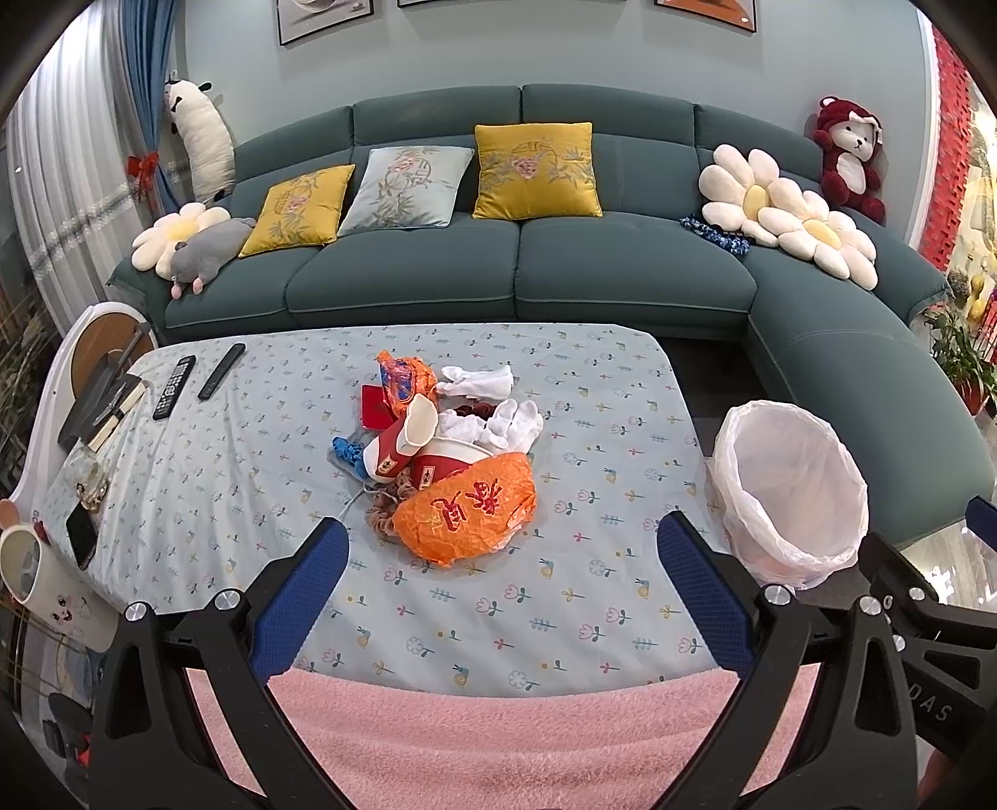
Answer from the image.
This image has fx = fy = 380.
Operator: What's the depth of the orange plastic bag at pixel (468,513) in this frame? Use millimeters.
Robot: 353 millimeters
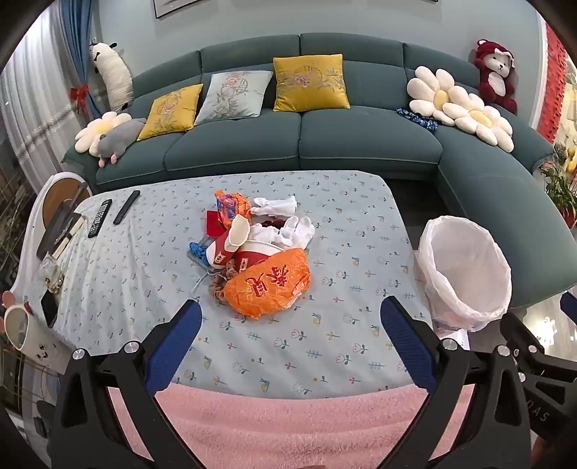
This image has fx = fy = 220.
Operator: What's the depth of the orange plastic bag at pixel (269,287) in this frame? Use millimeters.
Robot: 339 millimeters
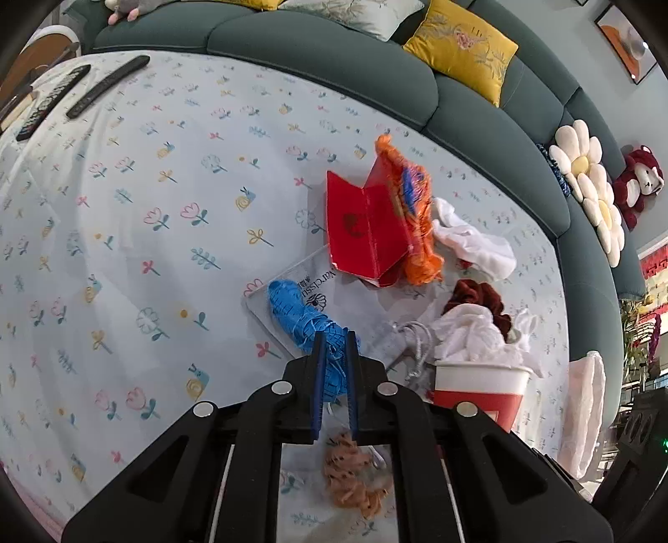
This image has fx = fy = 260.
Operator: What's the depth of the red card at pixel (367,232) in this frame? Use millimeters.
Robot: 206 millimeters
